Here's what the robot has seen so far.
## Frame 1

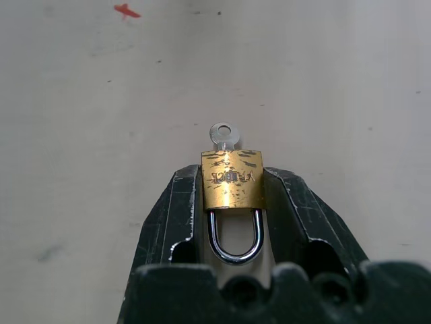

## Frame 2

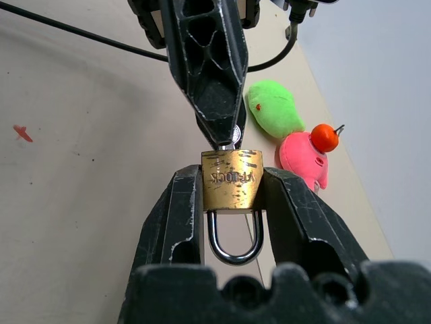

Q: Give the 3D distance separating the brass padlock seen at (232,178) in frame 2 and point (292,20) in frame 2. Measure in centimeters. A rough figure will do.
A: 13cm
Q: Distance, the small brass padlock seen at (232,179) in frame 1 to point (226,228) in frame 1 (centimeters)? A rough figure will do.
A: 2cm
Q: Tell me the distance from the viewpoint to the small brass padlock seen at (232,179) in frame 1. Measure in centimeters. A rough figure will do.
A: 10cm
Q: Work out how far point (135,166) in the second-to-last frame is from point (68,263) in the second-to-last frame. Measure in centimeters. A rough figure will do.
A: 4cm
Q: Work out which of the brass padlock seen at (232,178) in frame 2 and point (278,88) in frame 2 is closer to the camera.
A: the brass padlock seen at (232,178) in frame 2
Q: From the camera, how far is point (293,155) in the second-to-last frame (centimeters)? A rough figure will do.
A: 12cm
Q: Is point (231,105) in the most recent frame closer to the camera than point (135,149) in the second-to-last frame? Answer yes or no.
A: yes
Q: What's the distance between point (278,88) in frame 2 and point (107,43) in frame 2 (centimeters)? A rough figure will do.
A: 25cm
